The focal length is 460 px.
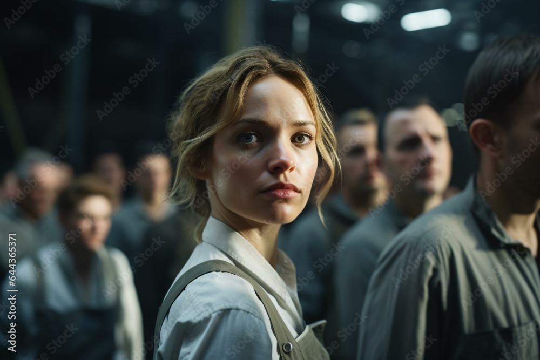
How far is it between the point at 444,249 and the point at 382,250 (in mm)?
812

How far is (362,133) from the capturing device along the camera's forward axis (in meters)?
2.74

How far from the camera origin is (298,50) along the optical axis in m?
5.40

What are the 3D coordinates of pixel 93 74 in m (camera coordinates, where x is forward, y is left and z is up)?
(6.16, 2.34, 1.41)

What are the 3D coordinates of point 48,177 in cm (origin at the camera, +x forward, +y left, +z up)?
(352, 168, 2)

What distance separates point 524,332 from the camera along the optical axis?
1.22 metres

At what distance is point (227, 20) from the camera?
4863 millimetres

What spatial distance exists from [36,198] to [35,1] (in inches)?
135

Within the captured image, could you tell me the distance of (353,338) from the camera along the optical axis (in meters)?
2.16

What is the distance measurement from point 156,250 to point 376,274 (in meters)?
1.91

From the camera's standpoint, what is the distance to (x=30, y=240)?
2904 mm

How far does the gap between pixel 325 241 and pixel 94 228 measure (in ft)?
4.25

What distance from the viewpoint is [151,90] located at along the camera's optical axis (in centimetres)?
629

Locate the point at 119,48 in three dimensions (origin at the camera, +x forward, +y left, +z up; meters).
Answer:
(6.27, 2.03, 1.77)

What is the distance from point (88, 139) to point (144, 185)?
9.20 ft

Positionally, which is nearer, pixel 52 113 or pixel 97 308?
pixel 97 308

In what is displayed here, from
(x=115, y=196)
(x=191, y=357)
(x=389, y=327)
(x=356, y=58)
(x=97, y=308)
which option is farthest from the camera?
(x=356, y=58)

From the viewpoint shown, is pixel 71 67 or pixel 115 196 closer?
pixel 115 196

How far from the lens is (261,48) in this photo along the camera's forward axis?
1130mm

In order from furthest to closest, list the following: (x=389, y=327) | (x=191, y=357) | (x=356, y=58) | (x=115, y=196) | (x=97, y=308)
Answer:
(x=356, y=58) > (x=115, y=196) > (x=97, y=308) > (x=389, y=327) > (x=191, y=357)

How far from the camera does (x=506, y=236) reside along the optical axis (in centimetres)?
130

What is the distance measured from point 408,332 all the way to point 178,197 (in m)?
0.70

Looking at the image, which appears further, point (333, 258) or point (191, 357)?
point (333, 258)
